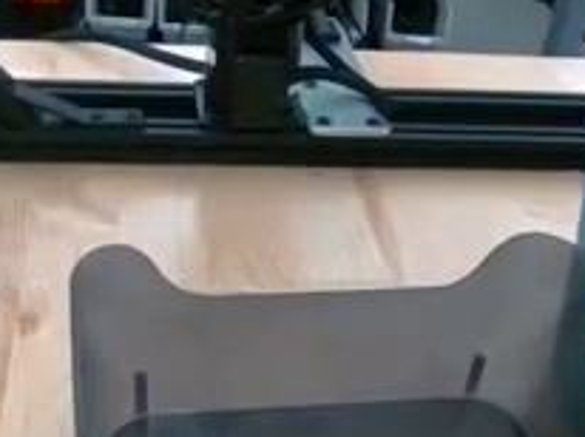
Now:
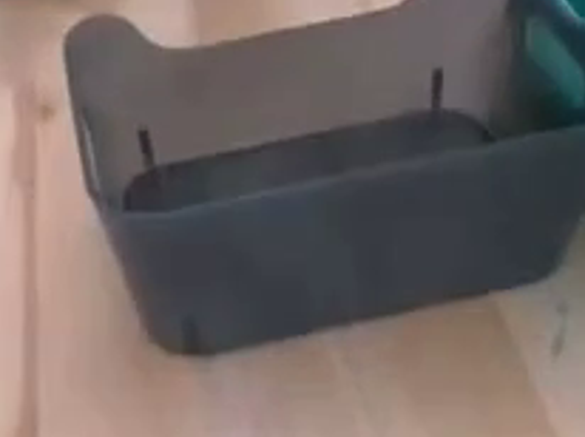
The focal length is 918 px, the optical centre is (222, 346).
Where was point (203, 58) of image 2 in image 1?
[222, 307]
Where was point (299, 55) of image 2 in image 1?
[330, 318]
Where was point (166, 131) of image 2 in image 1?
[163, 382]
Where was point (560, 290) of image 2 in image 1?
out of view
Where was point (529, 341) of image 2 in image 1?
out of view
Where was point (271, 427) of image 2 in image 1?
out of view
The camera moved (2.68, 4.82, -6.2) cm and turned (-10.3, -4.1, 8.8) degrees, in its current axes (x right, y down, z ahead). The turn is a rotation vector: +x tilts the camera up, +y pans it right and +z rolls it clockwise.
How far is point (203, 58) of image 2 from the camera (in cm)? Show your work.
Same point in image 1: (222, 307)
Lens distortion: small
With the camera's turn undone = (222, 307) rotated by (10.3, 4.1, -8.8) degrees = (269, 134)
Disparity in y = 134 - 58 = 76 px
Pixels from centre = 134 - 346 = -212 px
Depth = (focal length × move down - pixels from centre × move ahead) / disparity = (918 × 4.82 - (-212) × (-6.2)) / 76 = (4424.76 - 1314.4) / 76 = 3110.36 / 76 = 40.9 cm
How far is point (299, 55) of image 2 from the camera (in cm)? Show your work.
Same point in image 1: (330, 318)
Lens distortion: small
With the camera's turn undone = (330, 318) rotated by (10.3, 4.1, -8.8) degrees = (382, 127)
Disparity in x = 382 - 299 = 83 px
Pixels from centre = 382 - 222 = 160 px
Depth = (focal length × move right - pixels from centre × move ahead) / disparity = (918 × 2.68 - 160 × (-6.2)) / 83 = (2460.24 - (-992)) / 83 = 3452.24 / 83 = 41.6 cm
